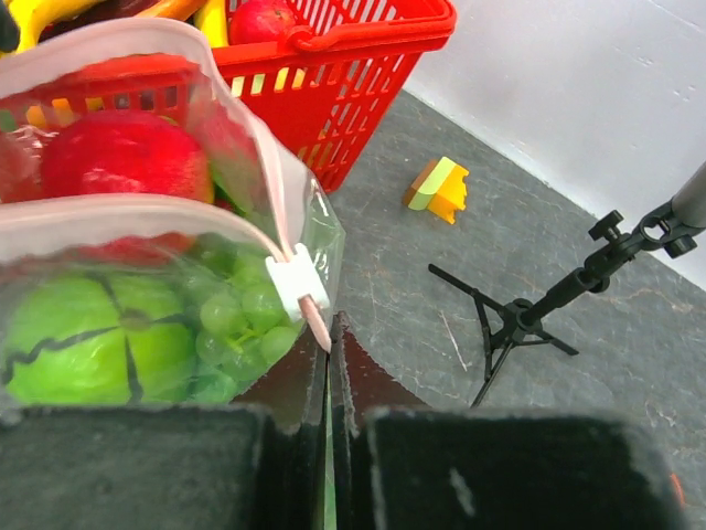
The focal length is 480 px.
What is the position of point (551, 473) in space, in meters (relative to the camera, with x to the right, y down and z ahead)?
(0.013, 0.014, 0.032)

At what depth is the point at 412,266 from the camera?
54.2 centimetres

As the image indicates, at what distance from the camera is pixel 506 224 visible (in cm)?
61.9

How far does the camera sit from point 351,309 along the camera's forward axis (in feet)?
1.61

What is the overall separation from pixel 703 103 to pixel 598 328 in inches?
11.03

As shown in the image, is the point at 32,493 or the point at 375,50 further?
the point at 375,50

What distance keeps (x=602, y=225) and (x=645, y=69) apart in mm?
322

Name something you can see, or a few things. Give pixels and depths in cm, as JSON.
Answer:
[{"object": "red fruit", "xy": [121, 156], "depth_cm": 18.1}, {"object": "white slider", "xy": [297, 282], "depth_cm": 11.4}]

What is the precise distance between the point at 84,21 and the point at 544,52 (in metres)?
0.53

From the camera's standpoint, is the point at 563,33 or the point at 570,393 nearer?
the point at 570,393

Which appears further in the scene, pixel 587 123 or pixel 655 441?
pixel 587 123

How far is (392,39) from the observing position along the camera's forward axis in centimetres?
34.7

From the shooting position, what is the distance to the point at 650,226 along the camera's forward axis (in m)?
0.36

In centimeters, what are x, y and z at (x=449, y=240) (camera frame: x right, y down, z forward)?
(11.5, -3.0, 57.8)

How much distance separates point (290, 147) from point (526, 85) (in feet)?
1.26

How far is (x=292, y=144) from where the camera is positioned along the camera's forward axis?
1.387 feet

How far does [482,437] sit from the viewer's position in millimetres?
33

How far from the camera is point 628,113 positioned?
23.58 inches
